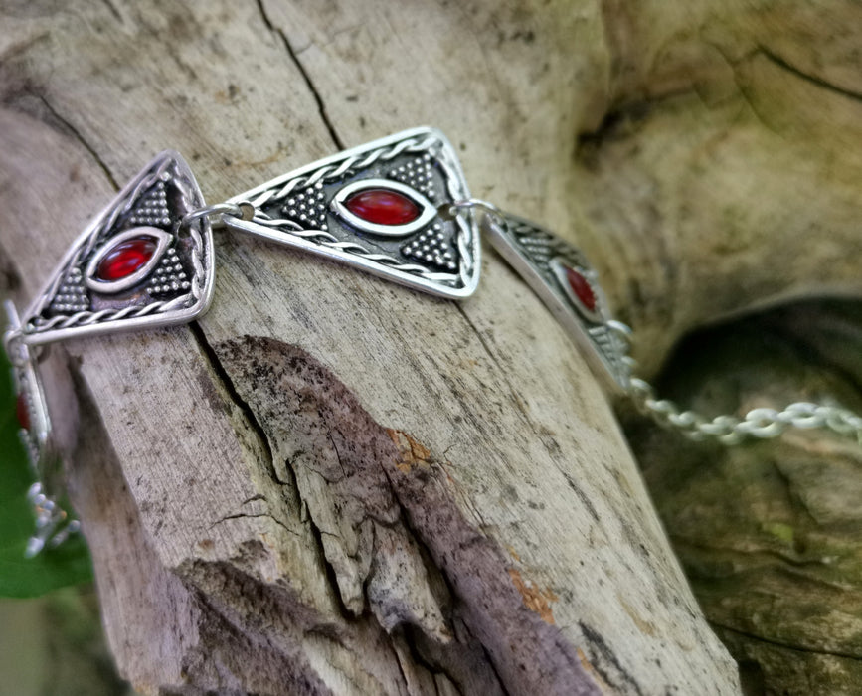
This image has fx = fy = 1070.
Input: Can you tell me whether the spot at pixel (825, 75) or the engraved metal frame @ (365, 245) is closer to the camera? Reply in plain English.
Output: The engraved metal frame @ (365, 245) is closer to the camera.
Input: What's the distance to the red marquise gemstone @ (383, 207) from the camera position? In cm, please. Reply in plain English.
Output: It's about 11.0cm away.
Input: Estimate how far from the lens the silver bracelet is. In cm, please. Reply in plain English.
Output: It's about 10.8cm away.
